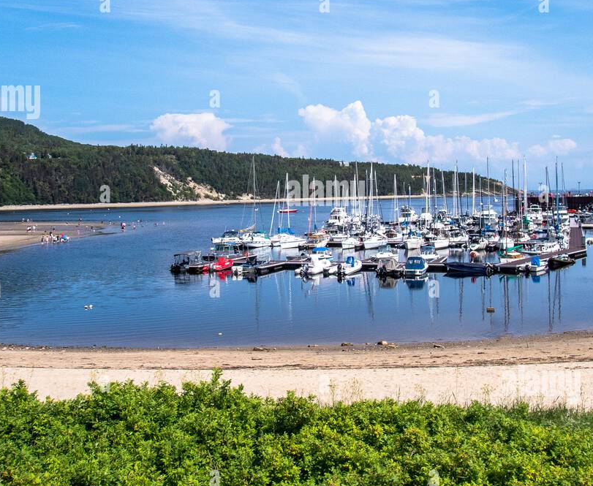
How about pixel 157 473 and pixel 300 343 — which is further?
pixel 300 343

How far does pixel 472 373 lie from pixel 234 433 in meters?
11.4

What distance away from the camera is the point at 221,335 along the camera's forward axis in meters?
36.4

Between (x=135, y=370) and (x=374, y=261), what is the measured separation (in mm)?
43299

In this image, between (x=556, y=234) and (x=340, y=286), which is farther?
(x=556, y=234)

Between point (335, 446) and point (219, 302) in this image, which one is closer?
point (335, 446)

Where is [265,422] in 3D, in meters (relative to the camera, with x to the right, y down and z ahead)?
(-0.55, 3.28, 12.03)

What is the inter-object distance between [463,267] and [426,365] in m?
36.6

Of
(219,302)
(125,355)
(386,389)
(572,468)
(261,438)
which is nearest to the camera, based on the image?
(572,468)

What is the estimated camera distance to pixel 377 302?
4664 centimetres

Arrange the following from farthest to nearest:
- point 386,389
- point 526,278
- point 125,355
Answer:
point 526,278
point 125,355
point 386,389

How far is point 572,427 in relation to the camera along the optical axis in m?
12.1

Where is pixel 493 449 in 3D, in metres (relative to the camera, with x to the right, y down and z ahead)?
(3.09, 3.25, 10.21)

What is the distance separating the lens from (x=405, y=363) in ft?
82.1

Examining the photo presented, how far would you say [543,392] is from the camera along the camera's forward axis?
17.0m

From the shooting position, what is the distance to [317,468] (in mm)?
10181

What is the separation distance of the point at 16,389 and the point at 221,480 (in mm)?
6205

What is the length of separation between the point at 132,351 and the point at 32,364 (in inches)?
255

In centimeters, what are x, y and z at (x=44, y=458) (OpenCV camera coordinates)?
(-394, 338, 1050)

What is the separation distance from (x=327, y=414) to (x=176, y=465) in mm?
2936

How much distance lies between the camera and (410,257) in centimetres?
6398

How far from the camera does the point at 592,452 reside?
991cm

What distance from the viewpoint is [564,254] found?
66430 millimetres
